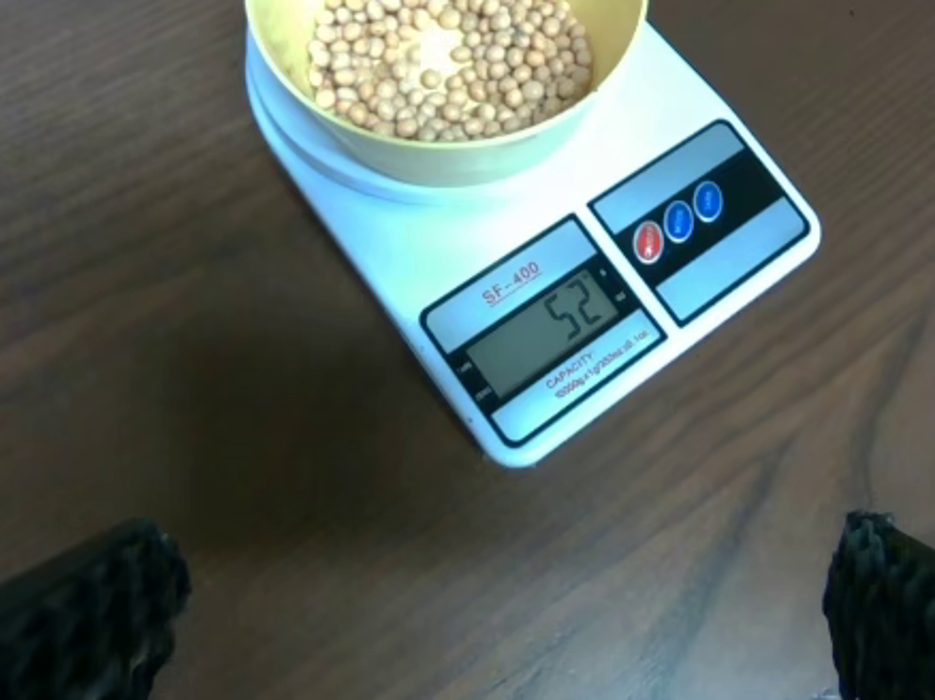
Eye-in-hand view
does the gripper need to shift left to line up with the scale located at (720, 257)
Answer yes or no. No.
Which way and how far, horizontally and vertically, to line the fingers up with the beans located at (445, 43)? 2.2cm left, then 5.3cm up.
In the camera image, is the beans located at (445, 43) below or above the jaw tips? Above.
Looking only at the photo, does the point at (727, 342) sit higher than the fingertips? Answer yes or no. Yes.
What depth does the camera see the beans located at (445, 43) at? Roughly 23.5cm.
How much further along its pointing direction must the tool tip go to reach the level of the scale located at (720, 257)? Roughly 16.5cm.
